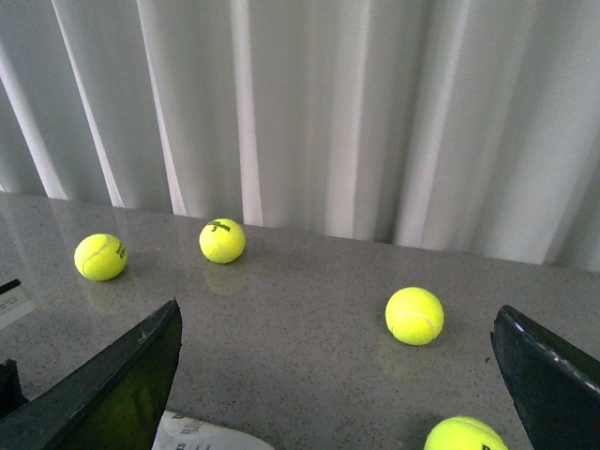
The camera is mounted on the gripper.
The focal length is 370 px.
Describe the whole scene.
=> Four yellow-green tennis balls are spread over a dark grey, slightly shiny surface, with one of them cut off by the bottom edge. A pale grey curtain hangs in folds behind them. Dark gripper fingers reach in from both sides, and a whitish object is partly visible at the bottom.
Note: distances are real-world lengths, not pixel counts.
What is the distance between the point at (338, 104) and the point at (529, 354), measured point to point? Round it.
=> 53 centimeters
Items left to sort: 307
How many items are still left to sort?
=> 307 items
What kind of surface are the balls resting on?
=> A dark grey, slightly shiny surface
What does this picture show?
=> It shows a gripper's view of several tennis balls on a dark surface in front of a pale curtain.
